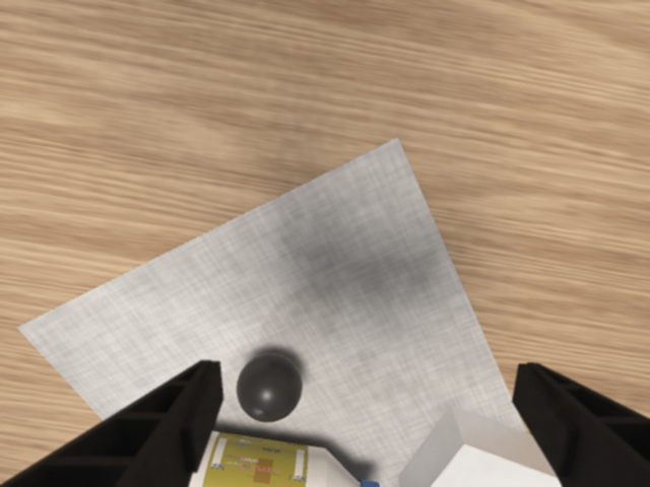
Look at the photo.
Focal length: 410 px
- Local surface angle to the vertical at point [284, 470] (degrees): 13
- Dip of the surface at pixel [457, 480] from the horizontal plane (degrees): 0
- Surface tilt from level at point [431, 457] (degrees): 90
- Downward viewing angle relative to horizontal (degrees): 67
